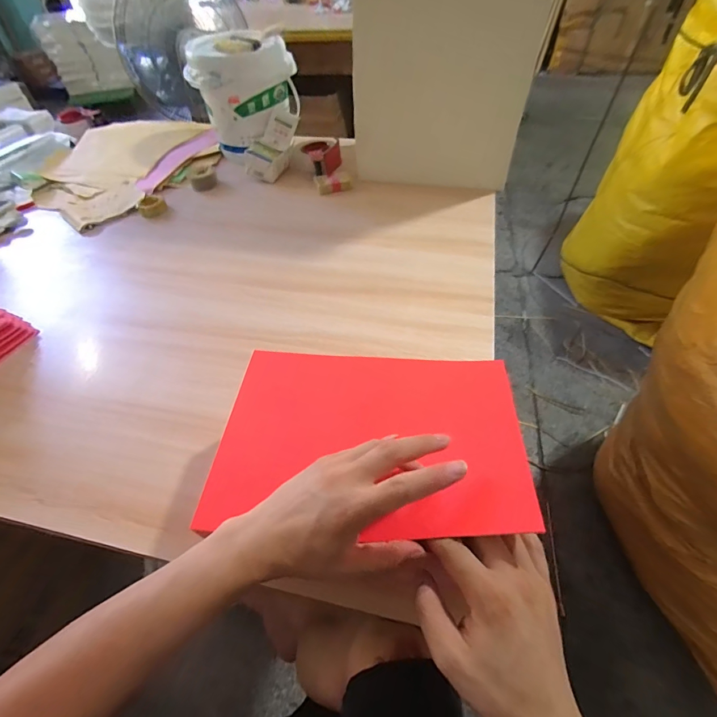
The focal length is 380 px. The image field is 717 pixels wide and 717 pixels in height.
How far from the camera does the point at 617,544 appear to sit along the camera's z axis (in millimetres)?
1112

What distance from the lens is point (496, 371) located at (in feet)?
1.384

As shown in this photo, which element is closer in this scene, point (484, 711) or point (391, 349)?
point (484, 711)

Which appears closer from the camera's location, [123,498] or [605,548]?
[123,498]

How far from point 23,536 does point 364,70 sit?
131.1 cm

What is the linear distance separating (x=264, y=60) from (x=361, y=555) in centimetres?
115.6

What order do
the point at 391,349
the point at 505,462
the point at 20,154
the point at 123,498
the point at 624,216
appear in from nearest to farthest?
1. the point at 505,462
2. the point at 123,498
3. the point at 391,349
4. the point at 20,154
5. the point at 624,216

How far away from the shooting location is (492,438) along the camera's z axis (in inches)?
14.36

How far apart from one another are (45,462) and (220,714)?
84.0cm

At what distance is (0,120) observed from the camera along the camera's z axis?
48.43 inches

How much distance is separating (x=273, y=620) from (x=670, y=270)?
166.5 cm

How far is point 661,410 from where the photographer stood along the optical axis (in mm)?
895

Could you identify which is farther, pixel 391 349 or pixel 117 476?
pixel 391 349

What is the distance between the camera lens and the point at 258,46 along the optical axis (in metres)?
0.962

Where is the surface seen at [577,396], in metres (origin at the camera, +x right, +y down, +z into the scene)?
(0.845, 0.146, 1.485)

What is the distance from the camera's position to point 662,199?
1308 mm

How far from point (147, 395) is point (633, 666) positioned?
128.8 cm

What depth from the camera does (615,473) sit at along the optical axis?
105.3 cm

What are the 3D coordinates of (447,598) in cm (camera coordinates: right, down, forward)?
(6.8, 18.3, 29.3)

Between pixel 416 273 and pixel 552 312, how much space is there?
135.4 cm

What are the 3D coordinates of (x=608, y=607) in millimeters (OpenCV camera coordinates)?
(685, 680, 1050)

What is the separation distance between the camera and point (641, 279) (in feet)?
4.902

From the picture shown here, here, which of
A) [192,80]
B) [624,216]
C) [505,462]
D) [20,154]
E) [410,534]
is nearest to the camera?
[410,534]
